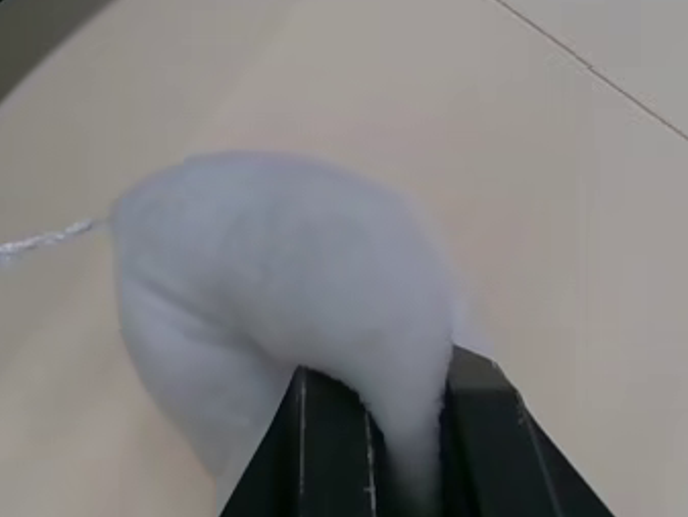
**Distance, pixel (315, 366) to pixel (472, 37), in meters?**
0.181 m

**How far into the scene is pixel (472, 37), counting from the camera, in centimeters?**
23.7 cm

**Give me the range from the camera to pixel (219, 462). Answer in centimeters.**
11.3 cm

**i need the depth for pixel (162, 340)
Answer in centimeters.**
10.4 cm

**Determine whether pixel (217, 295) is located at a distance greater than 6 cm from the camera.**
Yes

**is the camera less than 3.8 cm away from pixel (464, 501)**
No

